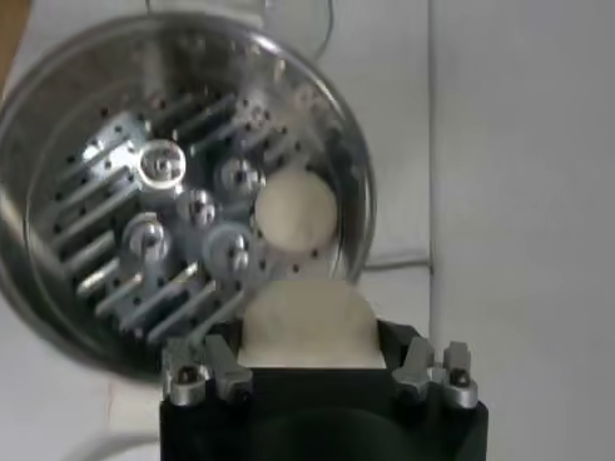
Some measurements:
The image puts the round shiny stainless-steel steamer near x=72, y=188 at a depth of thirty-five centimetres.
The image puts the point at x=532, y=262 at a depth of forty-three centimetres.
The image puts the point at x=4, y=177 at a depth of thirty centimetres.
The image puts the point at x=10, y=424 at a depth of forty-two centimetres.
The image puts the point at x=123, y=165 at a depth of thirty-seven centimetres.
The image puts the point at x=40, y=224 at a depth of thirty-four centimetres.
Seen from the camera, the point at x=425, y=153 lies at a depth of sixty-four centimetres.
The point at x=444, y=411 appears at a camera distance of fifteen centimetres.
